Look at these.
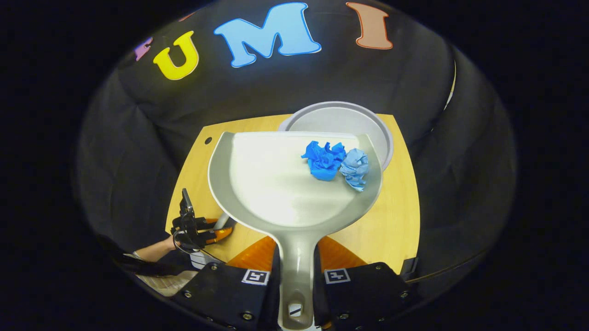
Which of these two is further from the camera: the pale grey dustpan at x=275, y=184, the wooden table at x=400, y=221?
wooden table

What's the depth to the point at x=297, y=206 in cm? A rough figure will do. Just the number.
16

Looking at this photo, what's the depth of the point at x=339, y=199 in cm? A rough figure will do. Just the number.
16

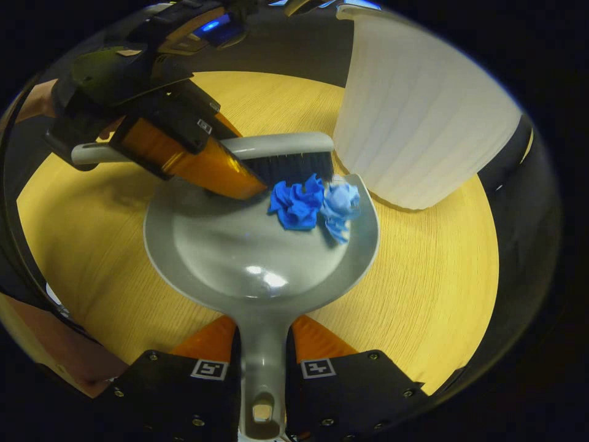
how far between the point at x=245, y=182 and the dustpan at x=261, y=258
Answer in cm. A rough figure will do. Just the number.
7

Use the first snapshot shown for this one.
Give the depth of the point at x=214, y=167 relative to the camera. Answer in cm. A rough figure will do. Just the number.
15

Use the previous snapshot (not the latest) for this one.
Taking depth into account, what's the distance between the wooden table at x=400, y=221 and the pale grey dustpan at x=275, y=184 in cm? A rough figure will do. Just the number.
37

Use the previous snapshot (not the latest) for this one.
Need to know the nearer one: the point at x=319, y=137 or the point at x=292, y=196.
point at x=292, y=196

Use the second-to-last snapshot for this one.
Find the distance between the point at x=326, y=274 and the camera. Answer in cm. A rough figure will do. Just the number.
6

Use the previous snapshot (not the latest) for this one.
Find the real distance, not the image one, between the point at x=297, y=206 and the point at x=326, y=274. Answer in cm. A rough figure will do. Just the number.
10

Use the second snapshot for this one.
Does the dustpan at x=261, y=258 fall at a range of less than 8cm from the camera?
No.

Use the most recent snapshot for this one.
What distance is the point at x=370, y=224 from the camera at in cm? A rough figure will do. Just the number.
16

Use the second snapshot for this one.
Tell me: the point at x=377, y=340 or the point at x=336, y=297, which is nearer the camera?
point at x=336, y=297

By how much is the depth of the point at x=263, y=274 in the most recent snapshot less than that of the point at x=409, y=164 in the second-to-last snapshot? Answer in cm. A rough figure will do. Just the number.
22

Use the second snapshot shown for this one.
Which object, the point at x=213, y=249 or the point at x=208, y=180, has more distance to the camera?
point at x=213, y=249

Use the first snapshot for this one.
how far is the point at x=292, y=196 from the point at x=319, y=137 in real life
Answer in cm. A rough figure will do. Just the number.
10

